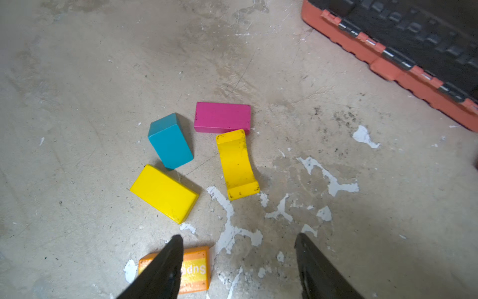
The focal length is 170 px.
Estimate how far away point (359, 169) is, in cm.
18.5
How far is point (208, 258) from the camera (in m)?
0.151
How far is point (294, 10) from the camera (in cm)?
24.8
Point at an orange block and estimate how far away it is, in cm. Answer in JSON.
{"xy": [194, 269], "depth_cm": 14.2}
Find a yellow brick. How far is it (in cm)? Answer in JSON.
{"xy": [164, 192], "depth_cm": 15.8}
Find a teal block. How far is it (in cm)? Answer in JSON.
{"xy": [169, 141], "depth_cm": 16.7}
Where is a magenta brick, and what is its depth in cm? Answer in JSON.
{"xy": [222, 116], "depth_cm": 18.1}
